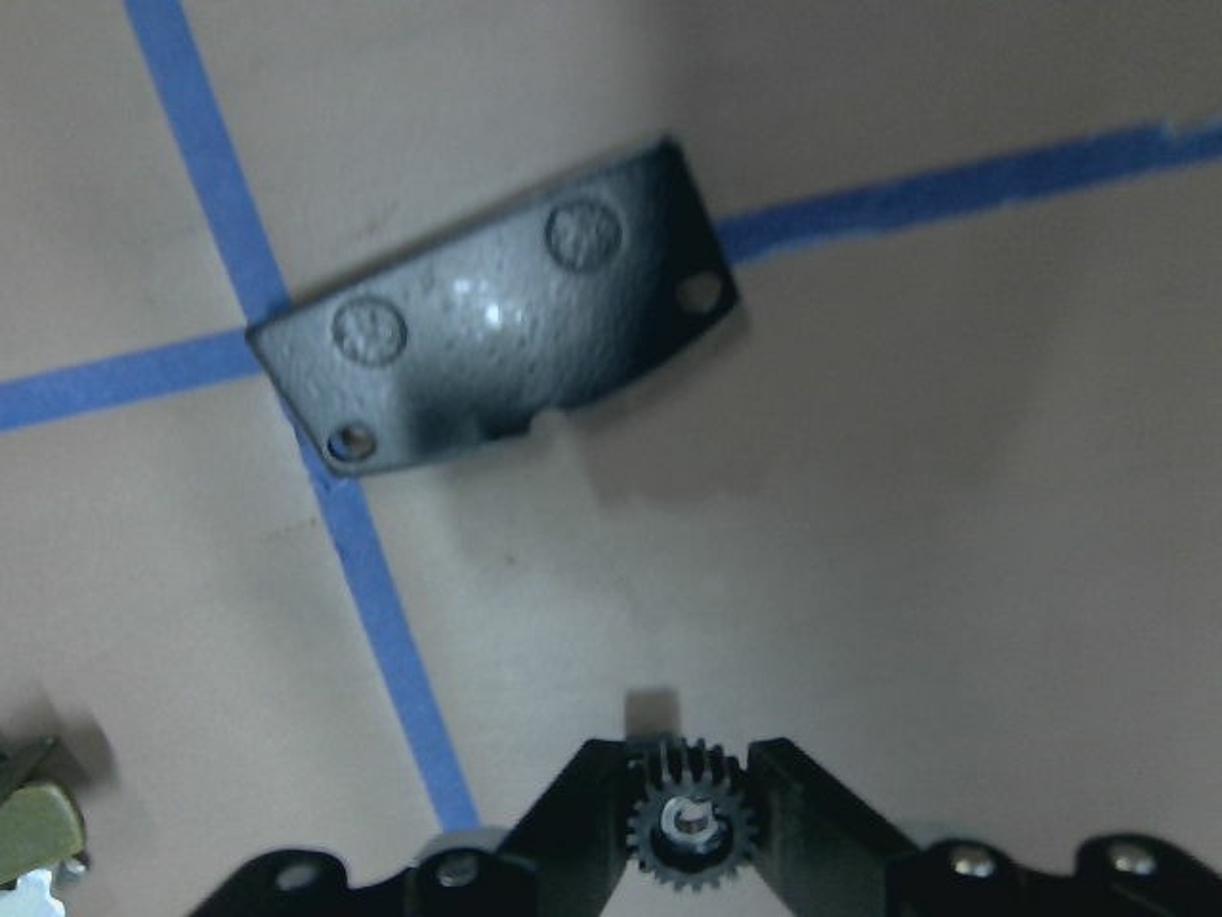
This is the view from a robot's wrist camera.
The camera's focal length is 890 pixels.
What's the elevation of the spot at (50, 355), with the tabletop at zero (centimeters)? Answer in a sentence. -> Its height is 0.0 centimetres.
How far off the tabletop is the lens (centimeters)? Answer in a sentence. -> It's 17.8 centimetres up.
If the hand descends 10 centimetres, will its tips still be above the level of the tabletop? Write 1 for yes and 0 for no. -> 0
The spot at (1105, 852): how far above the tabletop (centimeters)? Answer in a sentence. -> It's 10.1 centimetres up.
